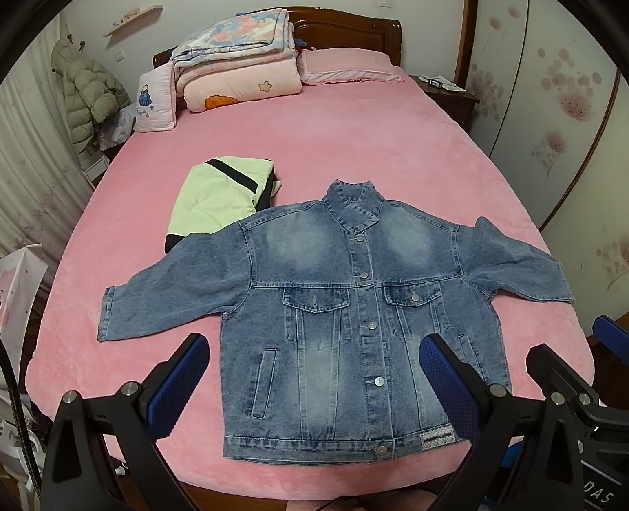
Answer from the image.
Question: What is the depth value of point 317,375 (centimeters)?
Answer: 38.6 centimeters

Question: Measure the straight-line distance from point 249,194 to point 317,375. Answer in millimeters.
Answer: 441 millimeters

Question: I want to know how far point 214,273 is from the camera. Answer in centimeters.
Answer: 49.8 centimeters

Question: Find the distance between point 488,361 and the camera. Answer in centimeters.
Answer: 36.2 centimeters

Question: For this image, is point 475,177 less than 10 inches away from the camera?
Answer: no

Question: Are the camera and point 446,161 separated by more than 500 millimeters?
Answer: yes

